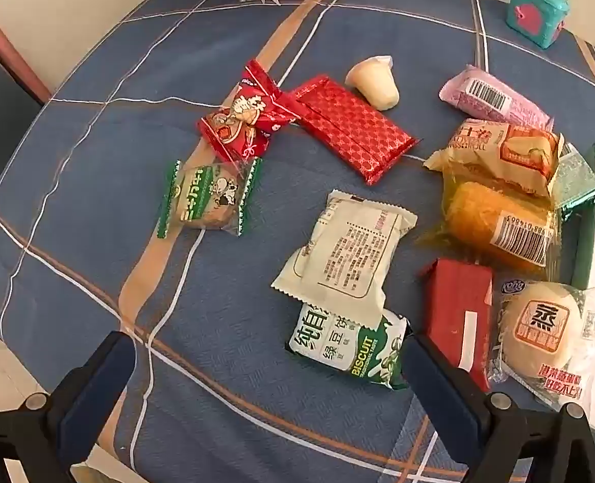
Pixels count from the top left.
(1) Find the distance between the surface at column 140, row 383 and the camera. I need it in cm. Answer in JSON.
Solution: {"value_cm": 19}
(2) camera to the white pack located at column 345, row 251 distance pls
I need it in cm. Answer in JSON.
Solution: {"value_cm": 18}
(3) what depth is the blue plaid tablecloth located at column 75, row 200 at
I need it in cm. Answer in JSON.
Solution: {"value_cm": 27}
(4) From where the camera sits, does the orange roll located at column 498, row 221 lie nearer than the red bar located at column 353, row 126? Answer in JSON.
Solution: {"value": true}
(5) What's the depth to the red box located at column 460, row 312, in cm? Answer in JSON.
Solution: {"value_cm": 16}
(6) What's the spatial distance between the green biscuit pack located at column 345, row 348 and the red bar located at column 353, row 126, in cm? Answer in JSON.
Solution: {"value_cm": 17}
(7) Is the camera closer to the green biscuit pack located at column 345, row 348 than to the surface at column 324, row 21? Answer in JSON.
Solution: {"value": true}
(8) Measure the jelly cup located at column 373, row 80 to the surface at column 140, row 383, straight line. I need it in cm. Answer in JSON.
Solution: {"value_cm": 30}
